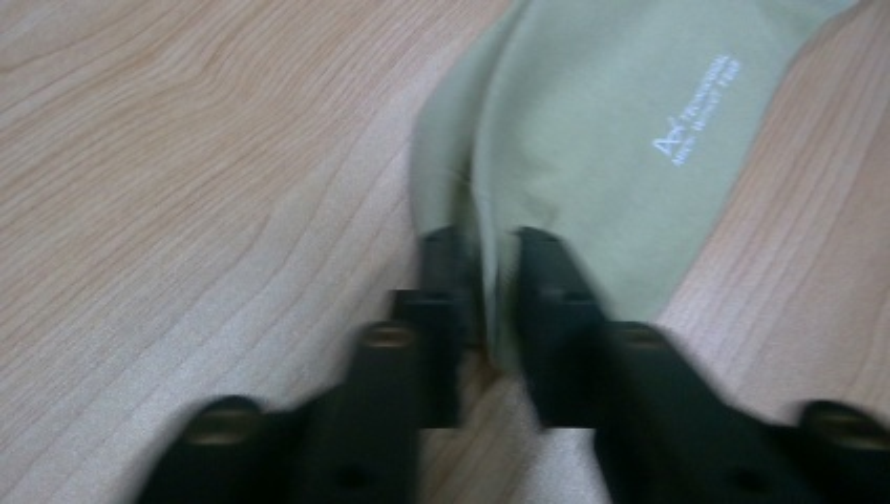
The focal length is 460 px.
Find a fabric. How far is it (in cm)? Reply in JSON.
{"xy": [700, 110], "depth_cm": 11.7}
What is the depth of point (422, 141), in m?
0.124
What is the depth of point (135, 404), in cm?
10.5
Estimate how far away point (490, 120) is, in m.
0.106
